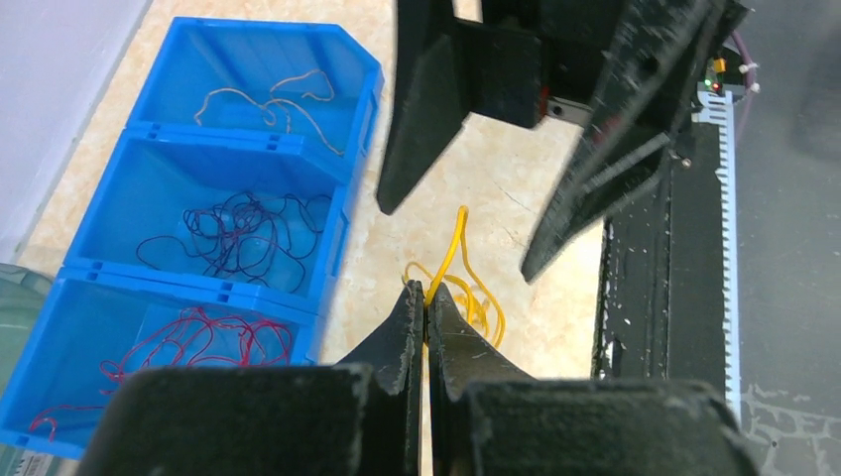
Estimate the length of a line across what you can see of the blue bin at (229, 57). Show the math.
Physical size: about 25.0 cm
Edge pixels: (157, 57), (376, 113)
Size in pixels = sqrt((376 - 157)^2 + (113 - 57)^2) = 226 px
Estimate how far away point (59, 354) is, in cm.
39.6
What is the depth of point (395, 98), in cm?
18.3
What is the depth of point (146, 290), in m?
0.38
